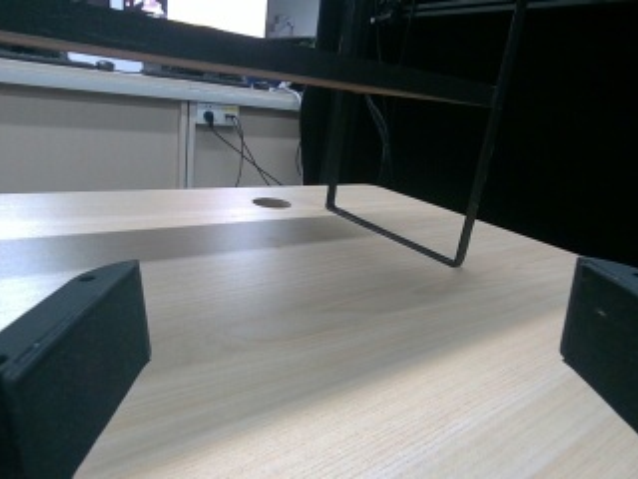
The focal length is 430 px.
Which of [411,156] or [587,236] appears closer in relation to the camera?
[587,236]

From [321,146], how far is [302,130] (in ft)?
0.390

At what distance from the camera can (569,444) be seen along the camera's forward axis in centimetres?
22.1

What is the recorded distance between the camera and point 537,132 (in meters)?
1.154

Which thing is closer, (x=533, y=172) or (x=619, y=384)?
(x=619, y=384)

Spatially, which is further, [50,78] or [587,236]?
[50,78]

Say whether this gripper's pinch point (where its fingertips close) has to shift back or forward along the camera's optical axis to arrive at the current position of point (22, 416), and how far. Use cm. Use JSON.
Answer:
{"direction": "back", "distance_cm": 6.0}

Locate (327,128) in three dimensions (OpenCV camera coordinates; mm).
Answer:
(34, -427, 1665)

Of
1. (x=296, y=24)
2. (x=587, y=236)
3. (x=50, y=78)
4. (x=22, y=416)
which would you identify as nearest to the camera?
(x=22, y=416)

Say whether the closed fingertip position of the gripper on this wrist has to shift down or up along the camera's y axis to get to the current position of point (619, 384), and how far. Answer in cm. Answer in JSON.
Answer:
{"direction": "down", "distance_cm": 2.3}

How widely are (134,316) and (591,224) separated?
1.221m

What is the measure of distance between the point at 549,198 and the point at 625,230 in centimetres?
19.2

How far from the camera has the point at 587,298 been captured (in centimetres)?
9.3

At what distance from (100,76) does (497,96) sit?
1417 millimetres

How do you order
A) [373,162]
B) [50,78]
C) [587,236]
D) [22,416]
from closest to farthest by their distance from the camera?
[22,416]
[587,236]
[50,78]
[373,162]

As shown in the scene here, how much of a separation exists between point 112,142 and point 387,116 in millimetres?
984

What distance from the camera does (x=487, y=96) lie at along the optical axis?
37.1 cm

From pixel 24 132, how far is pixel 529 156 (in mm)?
1533

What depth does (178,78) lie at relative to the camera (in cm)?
172.5

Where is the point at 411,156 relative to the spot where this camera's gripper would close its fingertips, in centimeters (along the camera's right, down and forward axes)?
(31.0, -29.3, 138.1)

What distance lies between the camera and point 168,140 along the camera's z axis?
162.7 cm

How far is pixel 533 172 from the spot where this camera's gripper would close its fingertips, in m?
1.218

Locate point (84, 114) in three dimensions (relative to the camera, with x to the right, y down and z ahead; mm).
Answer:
(-794, -422, 1447)

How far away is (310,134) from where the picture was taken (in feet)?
5.655

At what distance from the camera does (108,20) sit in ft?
0.722

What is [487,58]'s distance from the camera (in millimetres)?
1234

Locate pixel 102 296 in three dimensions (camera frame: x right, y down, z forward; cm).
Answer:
(-3.6, 1.0, 7.2)
